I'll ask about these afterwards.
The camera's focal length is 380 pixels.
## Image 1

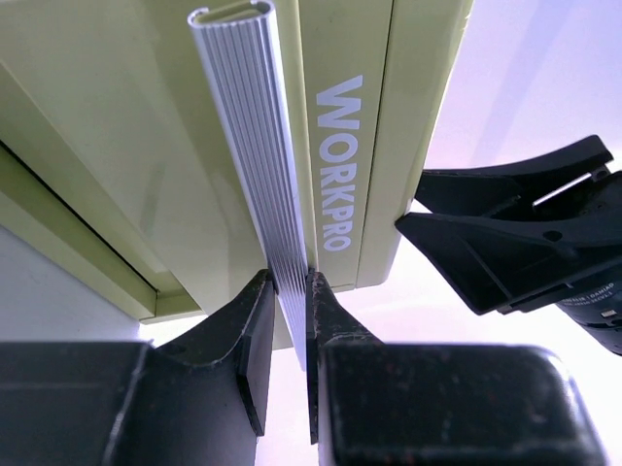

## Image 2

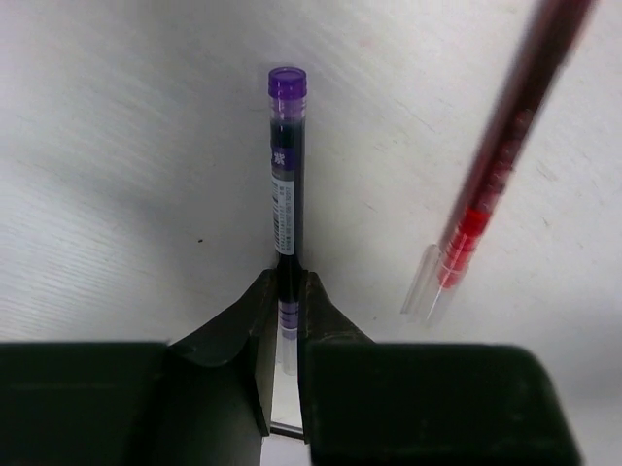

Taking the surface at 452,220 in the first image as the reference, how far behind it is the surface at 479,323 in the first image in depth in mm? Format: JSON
{"value_mm": 438}
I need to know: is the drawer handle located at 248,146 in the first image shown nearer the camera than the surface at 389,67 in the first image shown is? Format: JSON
{"value": true}
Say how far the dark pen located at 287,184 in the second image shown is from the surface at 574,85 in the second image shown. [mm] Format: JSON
{"value_mm": 85}
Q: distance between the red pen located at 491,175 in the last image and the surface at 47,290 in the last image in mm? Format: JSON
{"value_mm": 167}
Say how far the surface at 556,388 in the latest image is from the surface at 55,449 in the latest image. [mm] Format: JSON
{"value_mm": 286}
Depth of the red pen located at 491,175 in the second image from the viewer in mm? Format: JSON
{"value_mm": 117}
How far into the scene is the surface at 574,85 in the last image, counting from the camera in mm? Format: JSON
{"value_mm": 106}
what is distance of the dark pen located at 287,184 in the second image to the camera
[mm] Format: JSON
{"value_mm": 115}
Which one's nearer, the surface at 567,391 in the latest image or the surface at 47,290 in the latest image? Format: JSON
{"value": "surface at 47,290 in the latest image"}
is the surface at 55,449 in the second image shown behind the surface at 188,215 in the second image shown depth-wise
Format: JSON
{"value": false}
